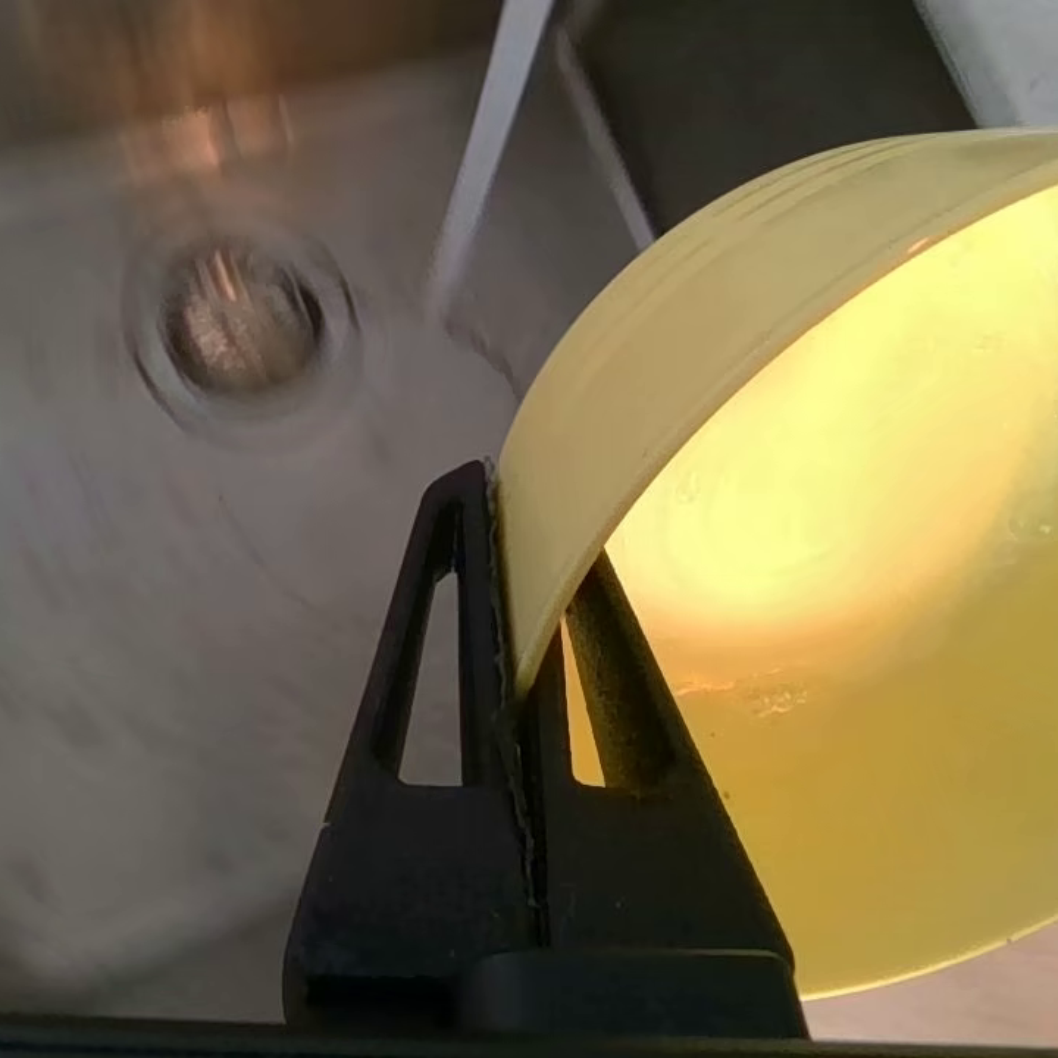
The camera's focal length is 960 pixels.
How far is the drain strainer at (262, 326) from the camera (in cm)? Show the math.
Actual size ≈ 12.2 cm
Edges: (131, 339), (353, 318)
Size in pixels = sqrt((353 - 131)^2 + (339 - 318)^2) = 223 px
Depth = focal length * actual size / size in pixels = 960 * 12.2 / 223 = 52.5 cm
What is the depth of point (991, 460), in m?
0.159
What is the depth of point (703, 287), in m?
0.106
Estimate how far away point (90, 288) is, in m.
0.508
